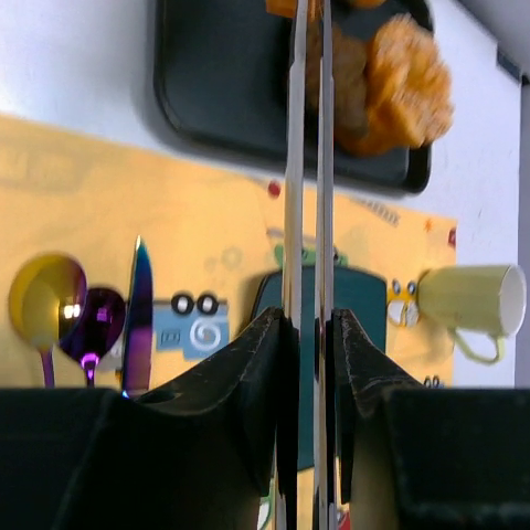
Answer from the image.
Question: Which way should the camera pan to push the pale yellow cup out of the frame as quickly as possible: left or right?
Answer: Left.

Question: Suppose the photo fades out column by column, beginning on the right. Is the pale yellow cup gone before the middle of the picture?
Answer: Yes.

Question: Which side should I shove the brown lumpy pastry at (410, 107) from, left or right, so it slides out of the frame across the closer side edge?
Answer: Left.

Question: To get the brown lumpy pastry centred in the shot as soon as possible, should the camera turn right or left?
Answer: Right.

